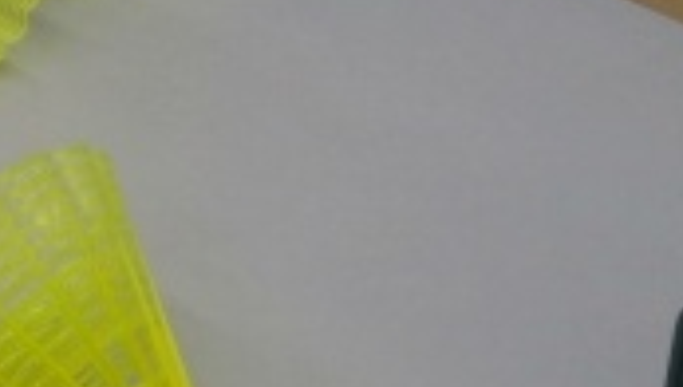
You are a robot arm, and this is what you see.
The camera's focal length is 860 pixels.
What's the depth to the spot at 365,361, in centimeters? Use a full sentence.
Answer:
The spot at 365,361 has a depth from the camera of 21.1 cm.
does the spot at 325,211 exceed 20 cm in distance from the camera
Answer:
yes
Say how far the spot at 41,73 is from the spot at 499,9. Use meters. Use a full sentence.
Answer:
Measured point to point, the spot at 41,73 and the spot at 499,9 are 0.200 m apart.
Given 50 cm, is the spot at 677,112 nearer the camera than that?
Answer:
yes
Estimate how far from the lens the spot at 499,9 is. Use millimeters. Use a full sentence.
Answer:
Seen from the camera, the spot at 499,9 lies at a depth of 386 mm.
